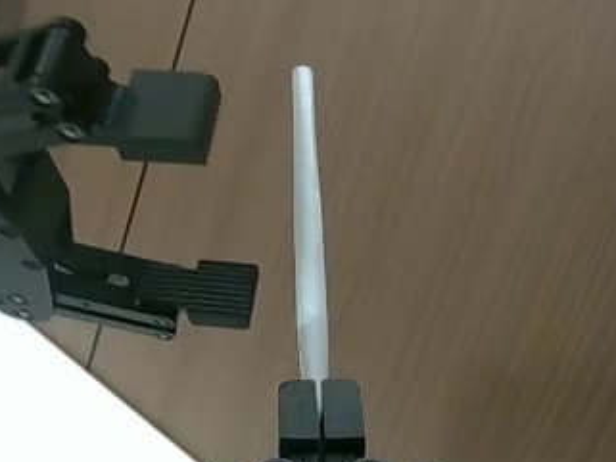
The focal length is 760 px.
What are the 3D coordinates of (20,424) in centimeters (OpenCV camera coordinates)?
(-23.9, 16.1, 60.3)

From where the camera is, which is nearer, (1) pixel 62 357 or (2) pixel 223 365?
(2) pixel 223 365

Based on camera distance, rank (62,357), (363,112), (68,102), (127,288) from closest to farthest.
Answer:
1. (68,102)
2. (127,288)
3. (363,112)
4. (62,357)

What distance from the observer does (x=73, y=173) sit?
85.7 cm

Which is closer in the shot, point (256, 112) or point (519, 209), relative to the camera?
point (519, 209)

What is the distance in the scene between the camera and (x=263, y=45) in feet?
2.139

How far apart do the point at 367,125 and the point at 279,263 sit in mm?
132

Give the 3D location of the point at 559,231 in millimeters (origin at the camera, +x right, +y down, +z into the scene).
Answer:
(148, 1, 454)

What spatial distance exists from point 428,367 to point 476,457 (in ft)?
0.211

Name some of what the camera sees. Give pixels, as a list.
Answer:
- straw [308, 213]

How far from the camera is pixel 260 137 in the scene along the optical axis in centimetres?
63.9

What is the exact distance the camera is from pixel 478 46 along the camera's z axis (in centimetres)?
51.1

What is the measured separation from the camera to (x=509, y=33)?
49.7 centimetres

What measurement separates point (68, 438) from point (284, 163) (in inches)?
11.43

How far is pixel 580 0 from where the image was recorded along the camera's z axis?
46.9cm

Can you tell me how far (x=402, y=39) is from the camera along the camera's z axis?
552mm

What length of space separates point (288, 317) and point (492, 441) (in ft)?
0.633

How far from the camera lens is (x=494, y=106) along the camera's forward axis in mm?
496
